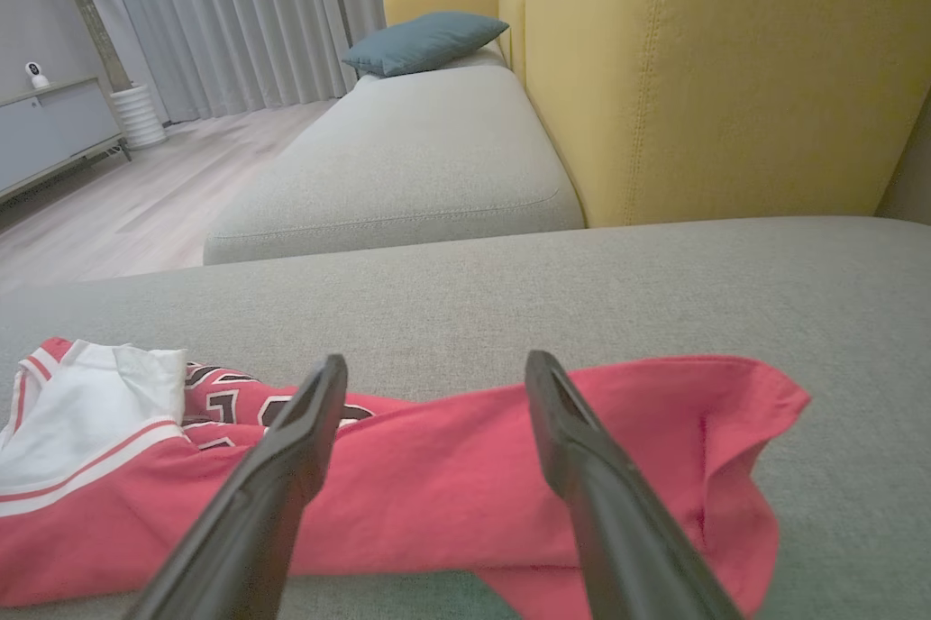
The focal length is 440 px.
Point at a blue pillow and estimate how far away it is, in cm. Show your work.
Position in the image: (415, 46)
Edge pixels: (353, 67), (497, 19)
Apparent span = sqrt((497 - 353)^2 + (67 - 19)^2) = 152 px
Physical span: about 53.7 cm
Distance from the camera = focal length * physical span / apparent span = 440 * 53.7 / 152 = 155.4 cm
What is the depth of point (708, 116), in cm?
43.3
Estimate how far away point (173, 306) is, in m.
0.396
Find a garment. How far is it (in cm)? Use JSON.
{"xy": [58, 519], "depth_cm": 20.2}
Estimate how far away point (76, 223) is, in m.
1.922
